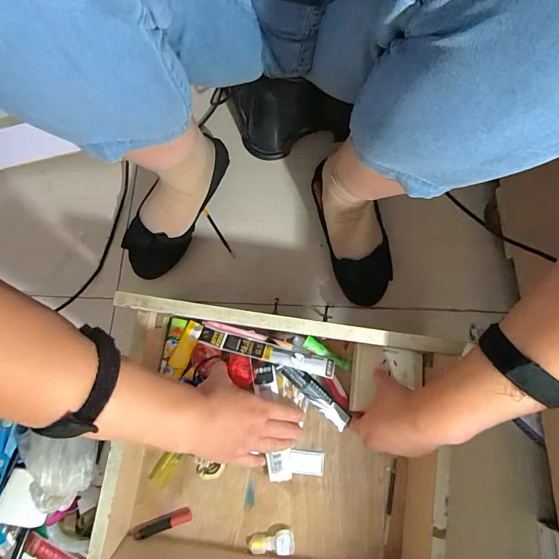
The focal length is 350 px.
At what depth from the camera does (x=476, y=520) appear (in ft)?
1.71

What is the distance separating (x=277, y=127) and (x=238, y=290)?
27.0 centimetres

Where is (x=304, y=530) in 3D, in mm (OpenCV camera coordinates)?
(31, 317, 439)

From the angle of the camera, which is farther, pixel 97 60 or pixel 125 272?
pixel 125 272

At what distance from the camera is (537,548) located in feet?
1.47

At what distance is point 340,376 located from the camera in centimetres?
47.0

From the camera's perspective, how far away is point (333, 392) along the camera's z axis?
46.5 cm

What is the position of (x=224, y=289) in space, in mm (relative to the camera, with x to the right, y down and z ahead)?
(-86, 16, 543)

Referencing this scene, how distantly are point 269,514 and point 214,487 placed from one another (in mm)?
78

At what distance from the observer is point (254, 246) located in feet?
1.83

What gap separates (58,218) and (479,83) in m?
0.60

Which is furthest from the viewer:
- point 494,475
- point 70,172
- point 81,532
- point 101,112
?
point 70,172

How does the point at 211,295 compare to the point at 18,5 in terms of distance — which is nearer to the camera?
the point at 18,5

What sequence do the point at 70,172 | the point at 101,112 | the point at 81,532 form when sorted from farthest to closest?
the point at 70,172
the point at 81,532
the point at 101,112

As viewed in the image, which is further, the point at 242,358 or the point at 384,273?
the point at 384,273

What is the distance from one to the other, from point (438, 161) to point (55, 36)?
0.719 feet

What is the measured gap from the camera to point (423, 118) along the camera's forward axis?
0.616 ft

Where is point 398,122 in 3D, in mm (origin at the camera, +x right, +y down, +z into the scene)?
(71, -94, 207)

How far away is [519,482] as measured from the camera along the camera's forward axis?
48.8 centimetres

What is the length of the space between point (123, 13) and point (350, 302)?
1.419ft

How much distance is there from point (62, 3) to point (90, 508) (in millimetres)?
504

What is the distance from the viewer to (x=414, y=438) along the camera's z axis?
0.33 m

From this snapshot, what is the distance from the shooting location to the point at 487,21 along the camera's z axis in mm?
137
